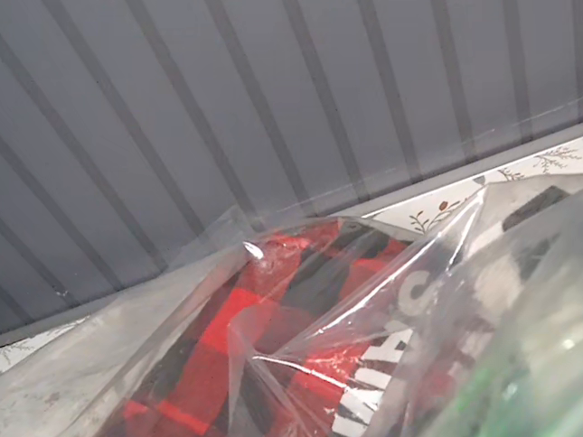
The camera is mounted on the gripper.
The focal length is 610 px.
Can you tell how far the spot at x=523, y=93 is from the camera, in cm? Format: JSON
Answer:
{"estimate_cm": 54.0}
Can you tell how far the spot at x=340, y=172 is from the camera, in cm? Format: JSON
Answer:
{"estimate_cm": 57.8}
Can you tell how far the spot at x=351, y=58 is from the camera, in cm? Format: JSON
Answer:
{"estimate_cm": 51.7}
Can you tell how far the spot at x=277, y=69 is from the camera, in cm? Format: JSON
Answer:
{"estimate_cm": 52.1}
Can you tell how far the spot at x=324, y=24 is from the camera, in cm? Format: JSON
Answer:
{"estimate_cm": 50.1}
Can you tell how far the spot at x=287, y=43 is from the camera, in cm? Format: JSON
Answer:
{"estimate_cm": 50.9}
